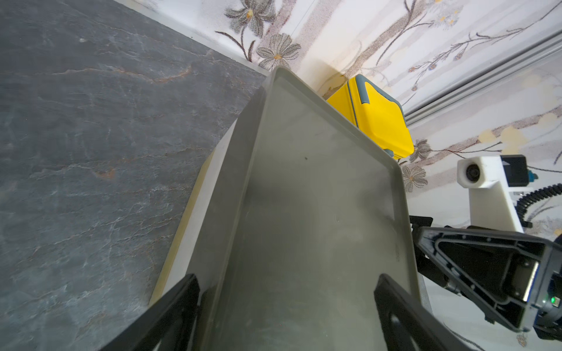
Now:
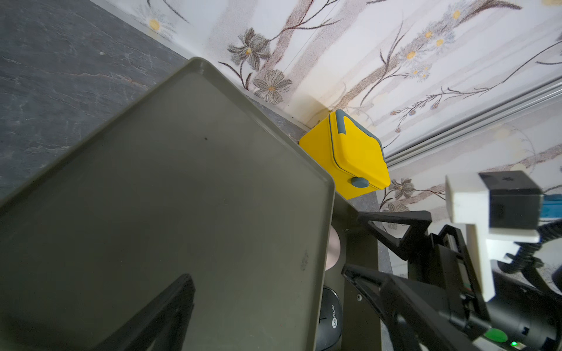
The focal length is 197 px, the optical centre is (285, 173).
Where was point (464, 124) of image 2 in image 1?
[488, 74]
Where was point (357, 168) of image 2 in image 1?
[383, 140]
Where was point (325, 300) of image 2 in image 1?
hidden
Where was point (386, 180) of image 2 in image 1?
[410, 148]
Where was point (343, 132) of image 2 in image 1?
[366, 101]
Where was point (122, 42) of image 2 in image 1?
[103, 22]
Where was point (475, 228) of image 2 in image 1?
moved
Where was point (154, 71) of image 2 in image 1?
[148, 54]
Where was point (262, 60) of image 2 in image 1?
[266, 24]
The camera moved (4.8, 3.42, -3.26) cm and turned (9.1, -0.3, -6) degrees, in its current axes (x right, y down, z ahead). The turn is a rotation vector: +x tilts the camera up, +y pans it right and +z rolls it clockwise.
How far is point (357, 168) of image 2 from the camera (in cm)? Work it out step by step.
Match in image 1: (383, 140)
Lens distortion: small
Without the rotation = (383, 140) rotated by (-9.1, 0.3, 6) degrees = (385, 182)
Shift in x = 385 − 357 = 28 px
Pixels from centre = 385 − 285 = 100 px
Depth = (focal length × move right − pixels from centre × move ahead) ÷ shift = (197 × 4.8 − 100 × (-3.26)) ÷ 28 = (945.6 − (-326)) ÷ 28 = 1271.6 ÷ 28 = 45.4 cm
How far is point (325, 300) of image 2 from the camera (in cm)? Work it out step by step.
Match in image 1: hidden, so can't triangulate
Depth by eye ≈ 22.1 cm
